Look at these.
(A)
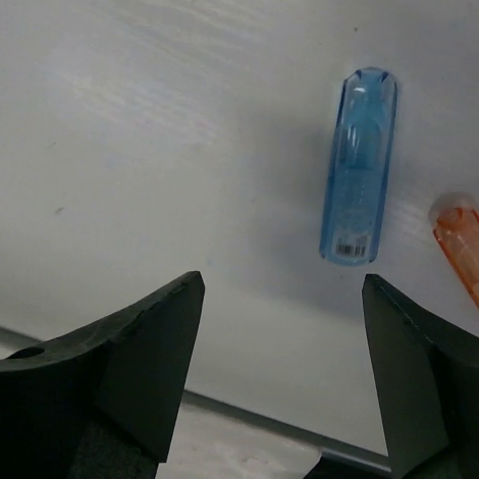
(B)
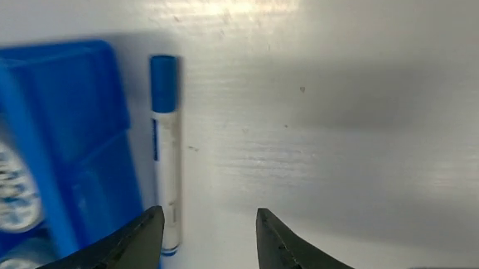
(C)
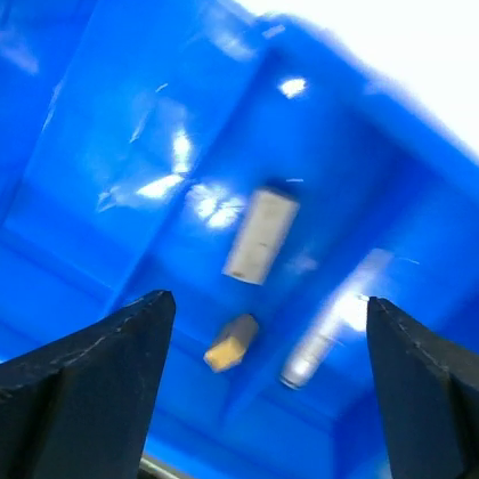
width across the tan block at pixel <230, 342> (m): 0.019
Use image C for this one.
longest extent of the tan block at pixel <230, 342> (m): 0.038
